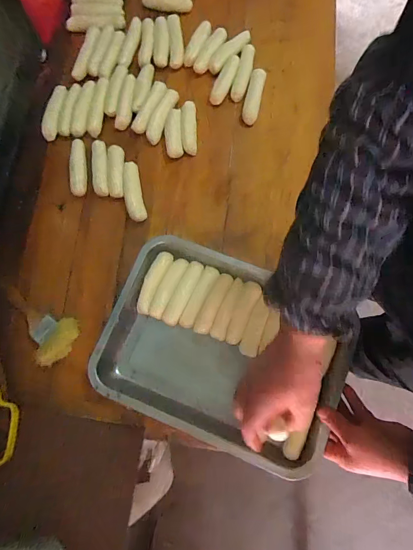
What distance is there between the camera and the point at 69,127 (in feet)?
2.10

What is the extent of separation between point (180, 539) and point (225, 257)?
0.98 meters

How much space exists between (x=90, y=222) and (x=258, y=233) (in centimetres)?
32.4

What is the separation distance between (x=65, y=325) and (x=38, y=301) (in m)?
0.11

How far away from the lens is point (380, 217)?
0.31 metres

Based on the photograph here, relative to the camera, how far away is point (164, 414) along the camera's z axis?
0.49 metres

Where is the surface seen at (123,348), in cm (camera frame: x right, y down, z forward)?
(-13.2, 11.7, 54.4)

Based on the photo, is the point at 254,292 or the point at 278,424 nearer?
the point at 278,424

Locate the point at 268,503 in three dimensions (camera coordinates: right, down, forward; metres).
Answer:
(0.208, 0.764, 1.146)

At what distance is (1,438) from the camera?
479 mm

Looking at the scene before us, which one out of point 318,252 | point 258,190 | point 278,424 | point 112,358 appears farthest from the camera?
point 258,190

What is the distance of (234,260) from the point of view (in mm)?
529

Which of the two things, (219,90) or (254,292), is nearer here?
(254,292)

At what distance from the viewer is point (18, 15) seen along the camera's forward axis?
593 millimetres

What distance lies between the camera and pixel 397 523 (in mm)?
1197

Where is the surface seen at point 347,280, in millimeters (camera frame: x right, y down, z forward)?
(136, 5, 331)

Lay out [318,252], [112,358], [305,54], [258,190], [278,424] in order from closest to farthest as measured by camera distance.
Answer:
[318,252] → [278,424] → [112,358] → [258,190] → [305,54]

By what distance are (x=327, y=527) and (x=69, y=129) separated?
139.9 cm

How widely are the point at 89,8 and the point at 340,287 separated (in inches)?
29.97

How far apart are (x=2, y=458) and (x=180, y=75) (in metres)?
0.71

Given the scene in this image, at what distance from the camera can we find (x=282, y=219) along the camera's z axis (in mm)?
592

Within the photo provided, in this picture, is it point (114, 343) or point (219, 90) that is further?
point (219, 90)

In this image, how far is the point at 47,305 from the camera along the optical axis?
2.017 ft
